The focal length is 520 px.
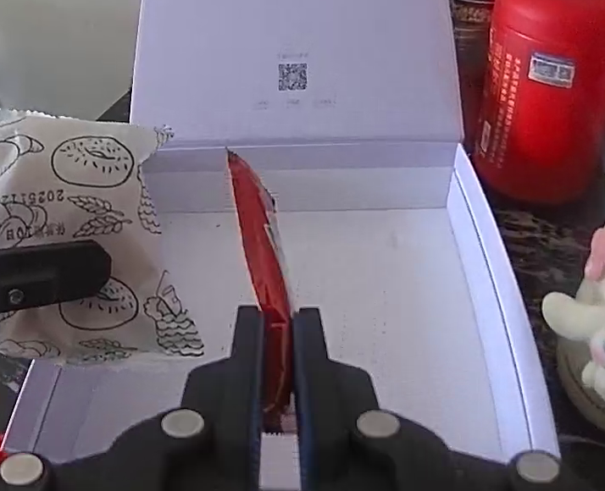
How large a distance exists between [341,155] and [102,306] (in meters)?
0.21

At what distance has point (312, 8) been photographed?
0.33 metres

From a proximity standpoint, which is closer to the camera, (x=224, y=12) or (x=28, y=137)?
(x=28, y=137)

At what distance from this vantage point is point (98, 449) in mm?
238

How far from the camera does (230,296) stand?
1.028 ft

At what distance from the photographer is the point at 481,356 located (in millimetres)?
271

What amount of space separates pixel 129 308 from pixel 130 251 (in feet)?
0.07

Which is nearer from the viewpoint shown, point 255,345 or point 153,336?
point 255,345

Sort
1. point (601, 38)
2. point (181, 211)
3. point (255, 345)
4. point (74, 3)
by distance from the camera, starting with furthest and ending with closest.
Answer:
point (74, 3) → point (181, 211) → point (601, 38) → point (255, 345)

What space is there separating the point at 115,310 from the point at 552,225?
306 mm

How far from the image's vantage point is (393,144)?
327 mm

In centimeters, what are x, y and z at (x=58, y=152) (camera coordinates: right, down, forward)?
(-8.1, -2.9, 15.7)

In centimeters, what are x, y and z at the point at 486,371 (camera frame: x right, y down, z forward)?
(9.9, 6.9, 26.4)

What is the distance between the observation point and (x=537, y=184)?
1.139ft

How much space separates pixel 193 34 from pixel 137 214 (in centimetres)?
22.0

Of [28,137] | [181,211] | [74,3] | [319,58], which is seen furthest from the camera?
[74,3]

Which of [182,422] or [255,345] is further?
[255,345]

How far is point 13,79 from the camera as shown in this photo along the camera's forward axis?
74.7cm

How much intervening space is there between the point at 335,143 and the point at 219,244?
0.10 metres

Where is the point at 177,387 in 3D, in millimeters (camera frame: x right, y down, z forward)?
(-66, 77, 267)

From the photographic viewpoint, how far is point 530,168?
341 millimetres

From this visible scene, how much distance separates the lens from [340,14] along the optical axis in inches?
13.03

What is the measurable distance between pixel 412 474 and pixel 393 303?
0.782 feet
